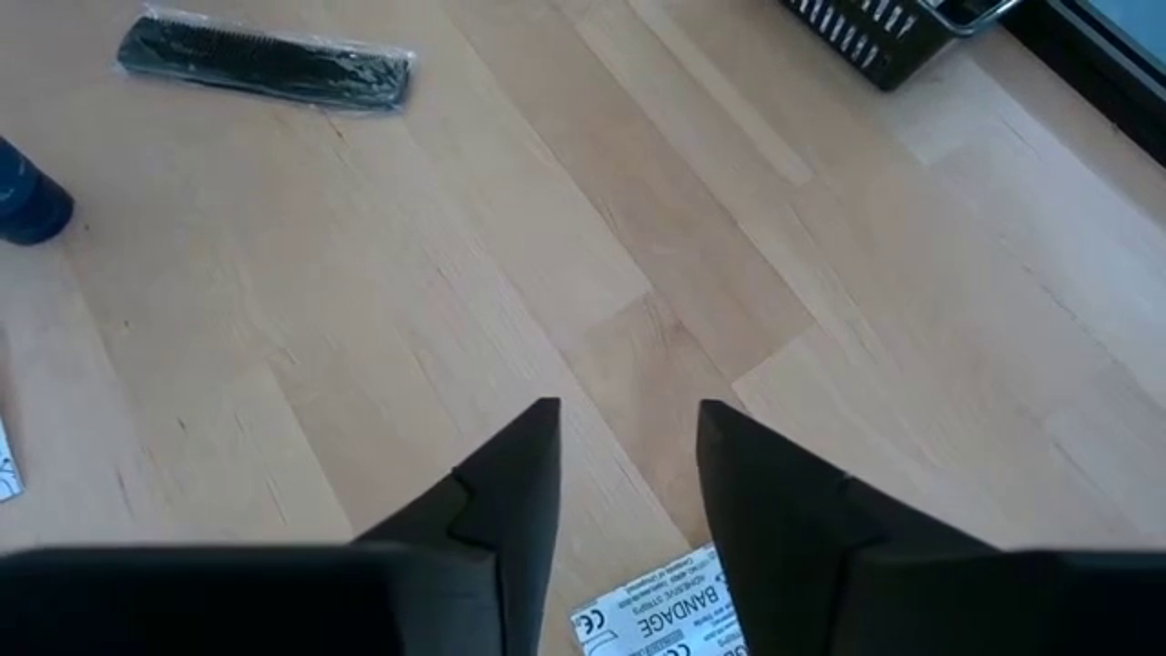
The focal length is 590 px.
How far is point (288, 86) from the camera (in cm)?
26.0
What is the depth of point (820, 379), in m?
0.229
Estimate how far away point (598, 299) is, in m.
0.235
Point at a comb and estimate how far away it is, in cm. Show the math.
Position in the image: (337, 75)
Endpoints: (124, 38), (406, 86)
Apparent span = sqrt((406 - 124)**2 + (86 - 38)**2) = 286 px
Actual span ~ 12.8 cm
Depth = focal length * actual span / apparent span = 590 * 12.8 / 286 = 26.4 cm
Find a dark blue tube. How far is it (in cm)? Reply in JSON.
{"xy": [33, 199], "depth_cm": 21.7}
